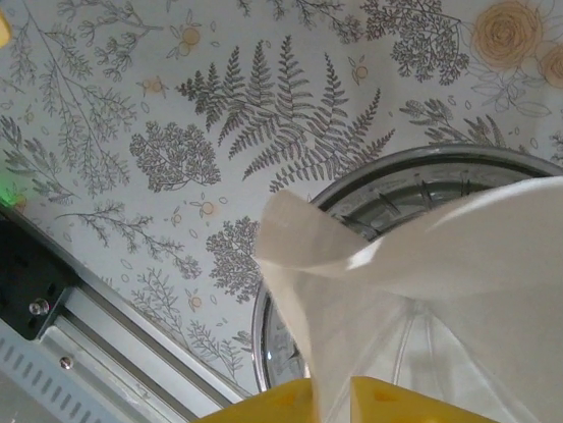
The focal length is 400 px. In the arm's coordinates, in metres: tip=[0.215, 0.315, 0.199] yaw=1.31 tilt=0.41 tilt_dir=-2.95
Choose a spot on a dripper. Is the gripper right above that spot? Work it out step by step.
Dripper: at (407, 168)
Spot straight below the gripper: (379, 276)
Error right in the image ≈ 0.018 m
Error up in the image ≈ 0.053 m
Image right, in the arm's axes = (cos(yaw), sin(yaw)) = (cos(1.31), sin(1.31)) = (0.258, 0.966)
Image up, in the arm's axes = (-sin(yaw), cos(yaw)) = (-0.966, 0.258)
Move = error right × image right + error up × image up = 0.018 × (0.258, 0.966) + 0.053 × (-0.966, 0.258) = (-0.047, 0.031) m
New position = tip + move = (0.215, 0.315) + (-0.047, 0.031) = (0.168, 0.346) m
Length of the move = √((-0.047)² + 0.031²) = 0.056 m
Lined up (within 0.02 m)? 0.056 ≥ 0.02, so no
